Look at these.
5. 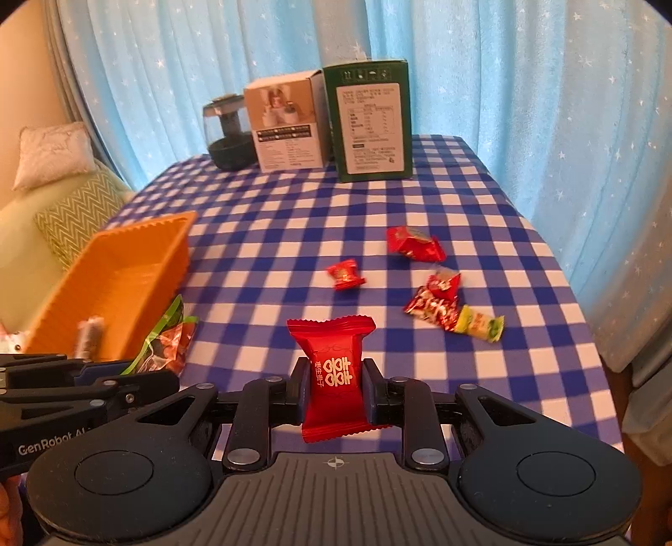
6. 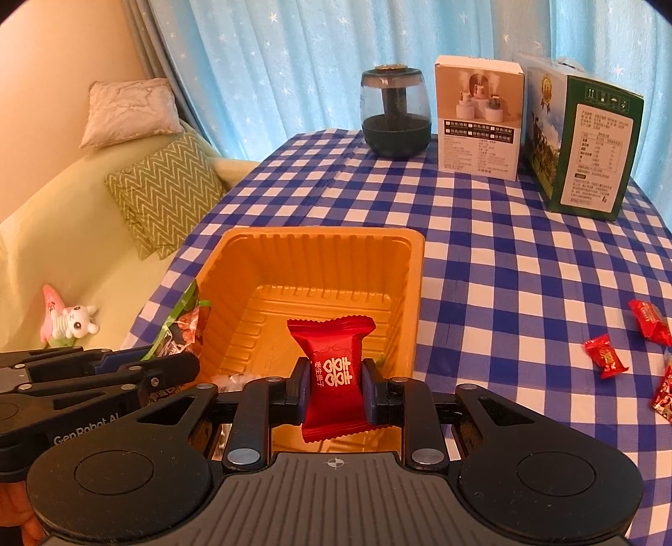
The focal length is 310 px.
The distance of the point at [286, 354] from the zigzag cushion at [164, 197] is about 38.9 inches.
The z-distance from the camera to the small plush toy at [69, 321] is 31.2 inches.
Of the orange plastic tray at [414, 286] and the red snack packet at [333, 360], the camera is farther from the orange plastic tray.
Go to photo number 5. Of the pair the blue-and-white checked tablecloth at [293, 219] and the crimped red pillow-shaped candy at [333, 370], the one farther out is the blue-and-white checked tablecloth.
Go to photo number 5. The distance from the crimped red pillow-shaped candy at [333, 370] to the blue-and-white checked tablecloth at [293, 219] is 13.8 inches.
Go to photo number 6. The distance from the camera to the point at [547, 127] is 12.6 inches.
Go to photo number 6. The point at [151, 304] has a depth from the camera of 14.8 inches.
